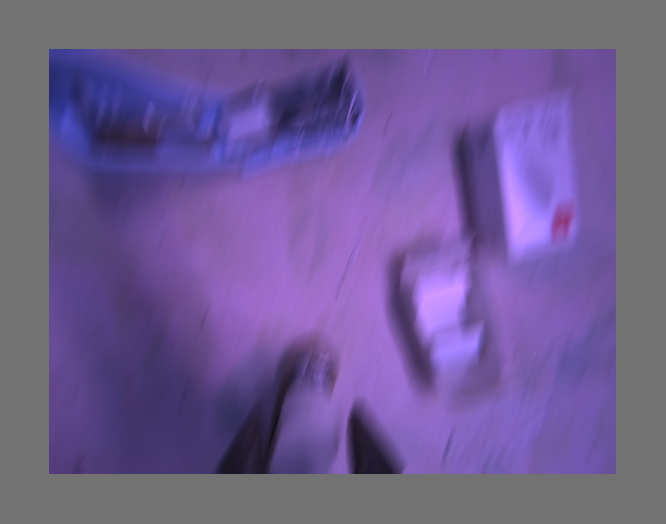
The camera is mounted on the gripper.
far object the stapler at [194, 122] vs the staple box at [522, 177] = The staple box.
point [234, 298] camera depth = 115 mm.
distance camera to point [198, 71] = 107 mm.
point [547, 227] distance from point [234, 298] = 143 mm.
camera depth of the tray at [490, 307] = 121 mm.
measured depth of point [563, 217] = 115 mm.
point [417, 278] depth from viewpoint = 118 mm.
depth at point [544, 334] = 136 mm.
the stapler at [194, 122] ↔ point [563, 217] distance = 153 mm.
